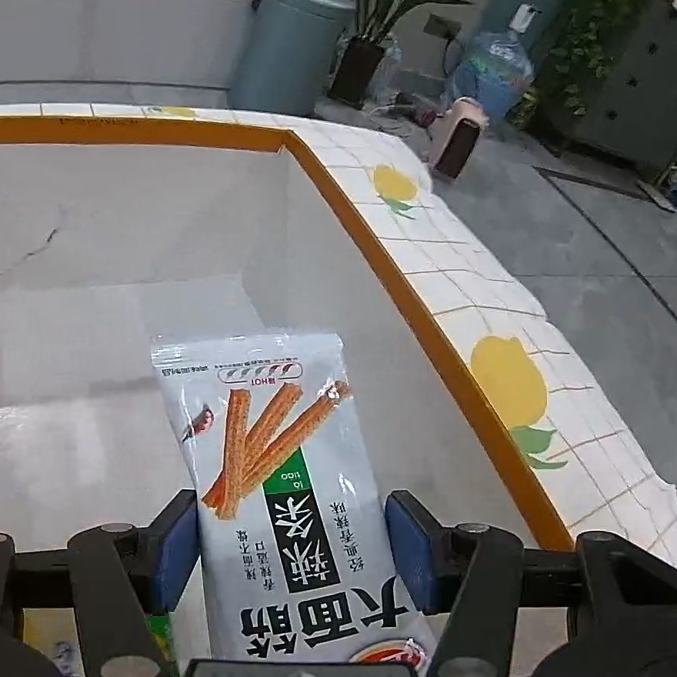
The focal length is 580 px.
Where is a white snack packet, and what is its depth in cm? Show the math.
Position in the image: (296, 557)
Edge pixels: (200, 527), (377, 490)
Apparent size = √((377 − 200)² + (527 − 490)²) = 181 px
True size ≈ 4.3 cm
Depth = focal length × true size ÷ apparent size = 580 × 4.3 ÷ 181 = 13.8 cm
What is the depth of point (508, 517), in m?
0.194
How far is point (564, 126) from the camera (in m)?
2.204
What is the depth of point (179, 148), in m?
0.269
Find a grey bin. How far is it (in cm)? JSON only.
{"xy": [300, 18], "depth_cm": 121.7}
